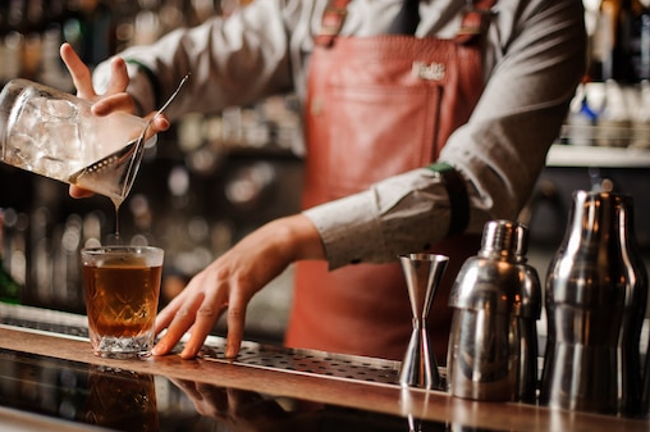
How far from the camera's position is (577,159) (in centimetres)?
306

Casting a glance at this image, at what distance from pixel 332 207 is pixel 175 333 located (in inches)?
14.3

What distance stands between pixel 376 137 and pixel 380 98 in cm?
9

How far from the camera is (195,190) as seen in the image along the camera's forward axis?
402 cm

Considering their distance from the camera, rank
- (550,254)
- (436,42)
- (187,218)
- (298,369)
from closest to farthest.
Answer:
1. (298,369)
2. (436,42)
3. (550,254)
4. (187,218)

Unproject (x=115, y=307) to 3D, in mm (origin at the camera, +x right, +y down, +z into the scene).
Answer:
(-283, 123, 1206)

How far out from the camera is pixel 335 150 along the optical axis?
2.08 m

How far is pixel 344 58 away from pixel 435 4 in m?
0.23

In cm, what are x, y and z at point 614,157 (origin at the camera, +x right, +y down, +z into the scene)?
(96, -20, 302)

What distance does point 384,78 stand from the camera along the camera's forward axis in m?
2.00

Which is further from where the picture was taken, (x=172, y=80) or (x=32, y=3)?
(x=32, y=3)

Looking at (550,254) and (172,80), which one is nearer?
(172,80)

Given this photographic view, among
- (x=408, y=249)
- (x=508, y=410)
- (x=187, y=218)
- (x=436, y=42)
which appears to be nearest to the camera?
(x=508, y=410)

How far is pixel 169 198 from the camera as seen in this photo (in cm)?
414

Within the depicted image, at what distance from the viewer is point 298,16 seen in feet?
7.06

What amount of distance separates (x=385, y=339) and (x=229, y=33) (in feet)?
2.62

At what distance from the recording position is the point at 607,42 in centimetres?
299

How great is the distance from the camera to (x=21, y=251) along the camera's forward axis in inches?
162

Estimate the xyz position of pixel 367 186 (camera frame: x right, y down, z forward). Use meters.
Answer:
(0.10, -0.07, 2.04)

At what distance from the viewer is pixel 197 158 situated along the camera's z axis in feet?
12.7

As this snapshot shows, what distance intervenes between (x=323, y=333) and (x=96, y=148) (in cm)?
97

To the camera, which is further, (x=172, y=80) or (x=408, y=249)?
(x=172, y=80)

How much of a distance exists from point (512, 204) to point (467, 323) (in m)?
0.63
